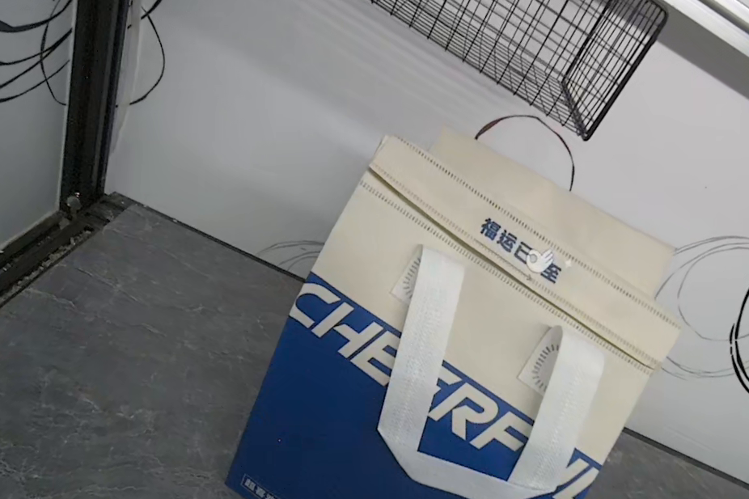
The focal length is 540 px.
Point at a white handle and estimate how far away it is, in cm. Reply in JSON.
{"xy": [535, 479], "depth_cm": 30.1}
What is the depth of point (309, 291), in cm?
30.6
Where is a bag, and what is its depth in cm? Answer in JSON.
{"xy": [476, 338], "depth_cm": 30.2}
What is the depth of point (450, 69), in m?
0.544
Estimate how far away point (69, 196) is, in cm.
56.6
